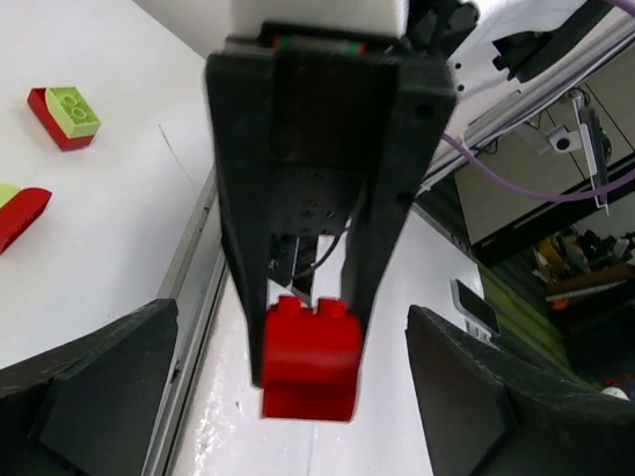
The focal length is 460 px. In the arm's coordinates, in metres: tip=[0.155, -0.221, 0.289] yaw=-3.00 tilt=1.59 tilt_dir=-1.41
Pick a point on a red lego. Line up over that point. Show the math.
Red lego: at (311, 348)
Spot straight below the gripper: (272, 324)
Offset right in the image ≈ 0.013 m
Offset up in the image ≈ -0.007 m
Image right, in the arm's axes = (cos(yaw), sin(yaw)) = (cos(-3.00), sin(-3.00)) = (-0.990, -0.141)
Image up, in the arm's axes = (-sin(yaw), cos(yaw)) = (0.141, -0.990)
Move = offset right × image right + offset up × image up = 0.013 × (-0.990, -0.141) + (-0.007) × (0.141, -0.990) = (-0.014, 0.005) m
Goal = tip + move = (0.155, -0.221) + (-0.014, 0.005) = (0.141, -0.216) m
Distance to move = √((-0.014)² + 0.005²) = 0.015 m
Lined up before moving (within 0.02 m)? 0.015 < 0.02, so yes
